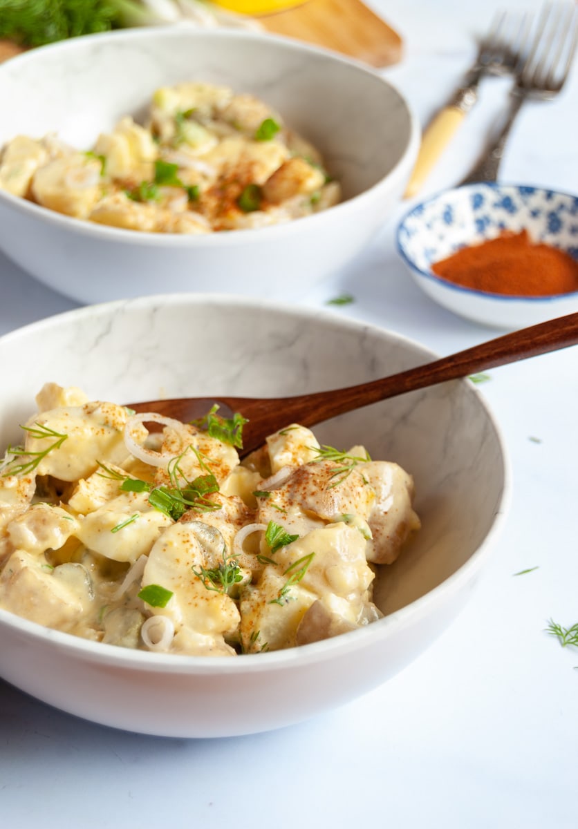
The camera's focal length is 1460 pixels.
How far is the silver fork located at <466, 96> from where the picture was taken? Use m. 0.705 m
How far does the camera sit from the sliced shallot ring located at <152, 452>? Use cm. 43.8 cm
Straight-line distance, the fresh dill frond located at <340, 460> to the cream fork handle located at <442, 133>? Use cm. 27.0 cm
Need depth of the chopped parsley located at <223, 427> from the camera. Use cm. 45.5 cm
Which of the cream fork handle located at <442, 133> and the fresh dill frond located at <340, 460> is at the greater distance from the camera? the cream fork handle
